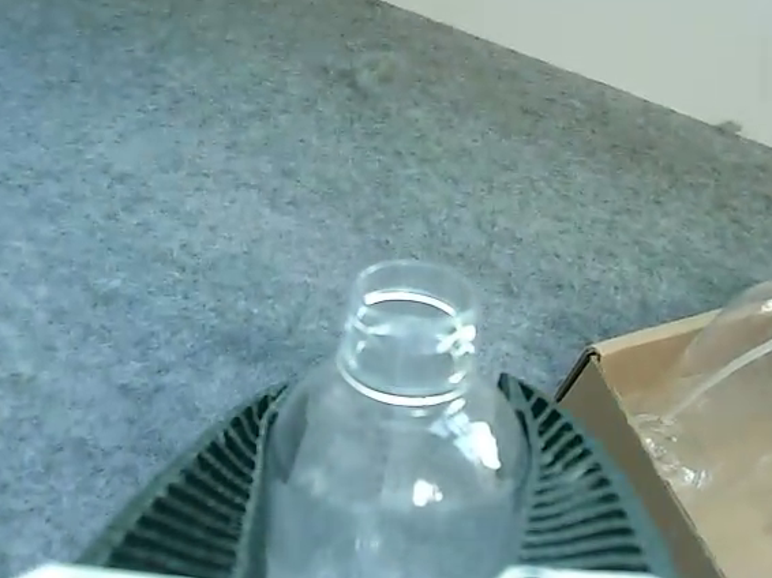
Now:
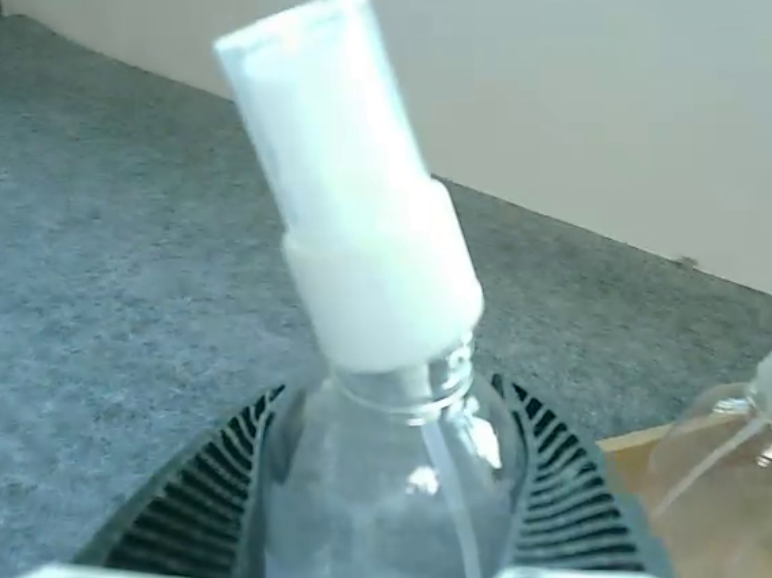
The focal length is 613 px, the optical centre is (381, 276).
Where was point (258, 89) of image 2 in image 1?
moved
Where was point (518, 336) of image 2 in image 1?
[541, 212]
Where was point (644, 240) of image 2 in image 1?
[683, 102]
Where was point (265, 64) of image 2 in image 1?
moved
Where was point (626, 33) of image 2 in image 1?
out of view
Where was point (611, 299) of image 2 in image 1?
[643, 169]
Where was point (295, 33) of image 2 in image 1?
moved
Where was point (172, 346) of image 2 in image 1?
[168, 226]
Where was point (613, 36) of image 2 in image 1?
out of view
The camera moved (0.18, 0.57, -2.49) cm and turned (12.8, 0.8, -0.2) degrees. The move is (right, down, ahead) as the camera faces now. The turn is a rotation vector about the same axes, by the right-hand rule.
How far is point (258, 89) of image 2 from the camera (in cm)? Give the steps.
Match in image 1: it moved, so can't triangulate
Estimated depth ≈ 7.3 cm
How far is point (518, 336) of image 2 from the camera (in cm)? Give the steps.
Match in image 1: (541, 212)
Lens distortion: small
Corrected for the turn = (541, 212) rotated by (-12.8, -0.8, 0.2) degrees = (532, 350)
Parallax in x = 532 - 518 = 14 px
Pixels from centre = 532 - 381 = 151 px
Depth = (focal length · move right - pixels from centre · move ahead) / parallax = (613 · 0.18 - 151 · (-2.49)) / 14 = (110.34 - (-375.99)) / 14 = 486.33 / 14 = 34.7 cm
